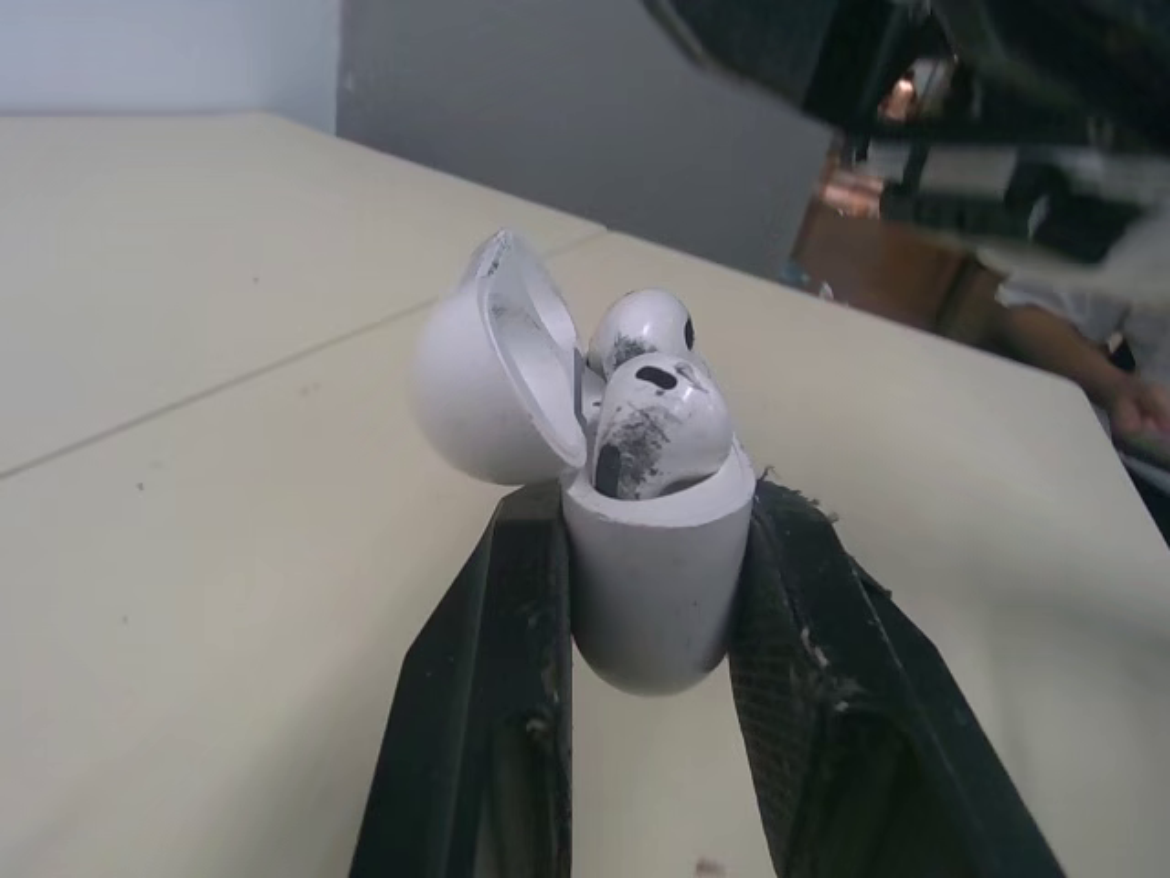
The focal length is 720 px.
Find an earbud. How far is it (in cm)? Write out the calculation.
Position in the image: (664, 425)
Edge pixels: (598, 426), (730, 426)
Apparent span = 730 − 598 = 132 px
Actual span ≈ 1.4 cm
Distance from the camera = focal length × actual span ÷ apparent span = 720 × 1.4 ÷ 132 = 7.6 cm
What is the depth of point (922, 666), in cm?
6.3
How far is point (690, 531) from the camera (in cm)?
6.9
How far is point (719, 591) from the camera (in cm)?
7.4
